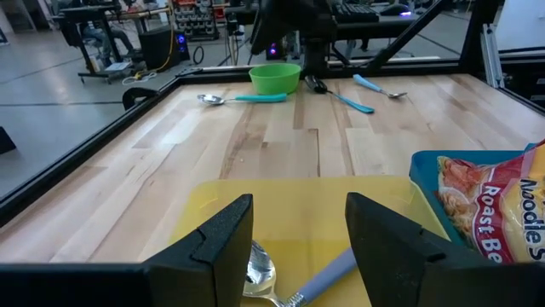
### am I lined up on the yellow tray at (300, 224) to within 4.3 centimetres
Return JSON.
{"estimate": false}

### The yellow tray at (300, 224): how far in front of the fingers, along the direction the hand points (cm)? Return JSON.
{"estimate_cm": 13.6}

